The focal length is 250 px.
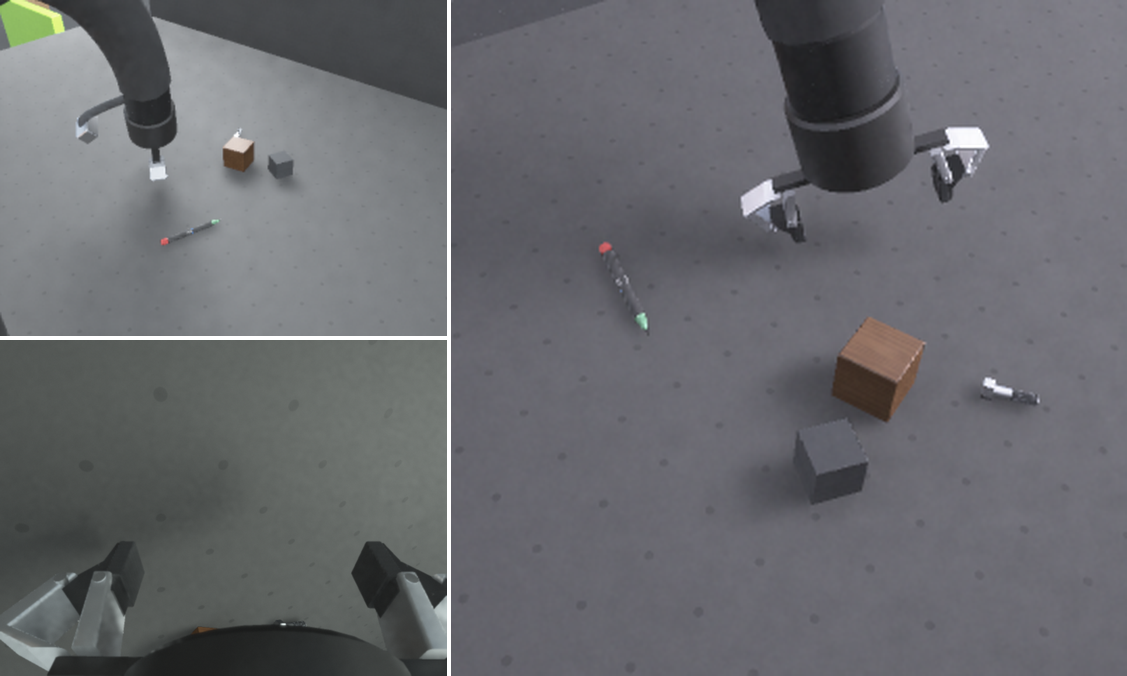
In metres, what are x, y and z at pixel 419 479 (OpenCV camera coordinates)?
(0.143, -0.021, 0.182)

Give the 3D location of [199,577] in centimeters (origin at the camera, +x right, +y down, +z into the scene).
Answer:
(-1.7, 4.7, 17.1)

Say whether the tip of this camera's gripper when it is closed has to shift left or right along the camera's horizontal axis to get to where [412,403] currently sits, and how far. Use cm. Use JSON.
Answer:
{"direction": "right", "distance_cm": 9.3}

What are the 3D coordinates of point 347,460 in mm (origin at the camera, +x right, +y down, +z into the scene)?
(74, -28, 149)

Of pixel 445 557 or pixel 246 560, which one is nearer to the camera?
pixel 246 560

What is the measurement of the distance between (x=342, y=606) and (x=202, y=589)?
0.617 feet

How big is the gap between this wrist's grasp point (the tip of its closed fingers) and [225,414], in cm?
6.6

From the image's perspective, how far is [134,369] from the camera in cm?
9.0

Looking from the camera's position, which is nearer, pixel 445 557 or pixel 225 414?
pixel 225 414

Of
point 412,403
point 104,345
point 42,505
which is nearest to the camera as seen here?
point 104,345

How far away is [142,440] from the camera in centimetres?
10.6

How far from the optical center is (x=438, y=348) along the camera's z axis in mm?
123

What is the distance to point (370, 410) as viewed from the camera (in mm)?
132

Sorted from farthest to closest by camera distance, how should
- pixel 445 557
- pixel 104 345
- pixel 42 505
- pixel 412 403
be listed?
pixel 445 557
pixel 412 403
pixel 42 505
pixel 104 345

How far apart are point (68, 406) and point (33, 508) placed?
49 millimetres

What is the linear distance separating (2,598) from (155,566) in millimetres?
79

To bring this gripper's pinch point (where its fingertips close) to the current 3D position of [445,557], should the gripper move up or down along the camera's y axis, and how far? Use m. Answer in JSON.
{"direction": "down", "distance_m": 0.033}

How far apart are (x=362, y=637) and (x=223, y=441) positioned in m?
0.400

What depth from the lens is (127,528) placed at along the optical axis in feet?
0.426

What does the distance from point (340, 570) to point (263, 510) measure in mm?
125

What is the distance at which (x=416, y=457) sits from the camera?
16.6cm

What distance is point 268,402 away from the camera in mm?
112

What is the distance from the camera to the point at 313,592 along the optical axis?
0.237 m

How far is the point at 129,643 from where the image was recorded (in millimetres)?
194

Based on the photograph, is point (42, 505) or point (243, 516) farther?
point (243, 516)

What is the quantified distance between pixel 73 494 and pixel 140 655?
163 mm

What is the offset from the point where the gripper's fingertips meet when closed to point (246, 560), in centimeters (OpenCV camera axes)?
(0.4, 1.3, 5.8)
